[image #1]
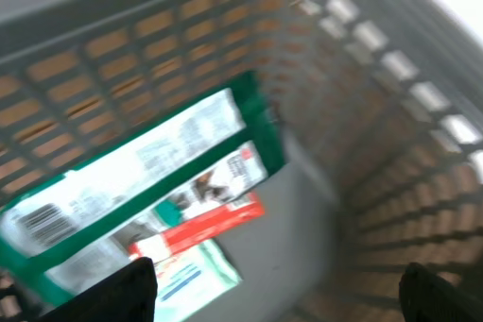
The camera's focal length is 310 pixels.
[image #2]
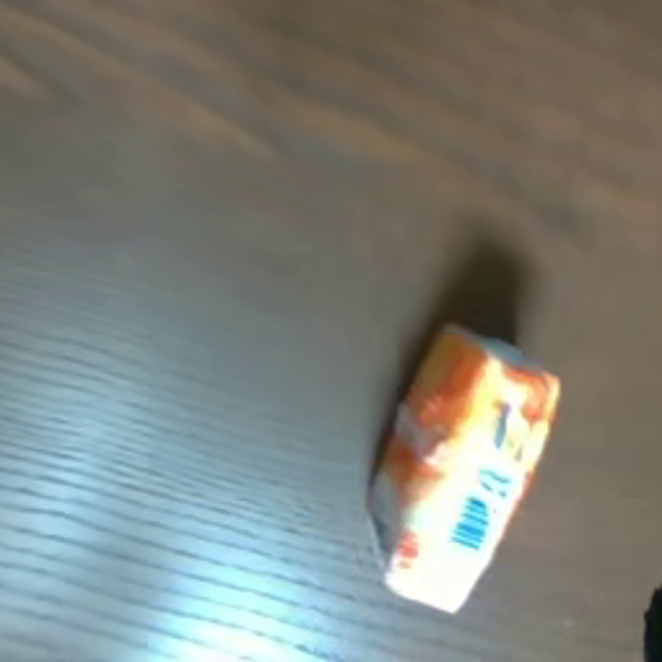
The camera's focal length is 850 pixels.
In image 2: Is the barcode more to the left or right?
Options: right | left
right
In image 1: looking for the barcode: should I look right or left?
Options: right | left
left
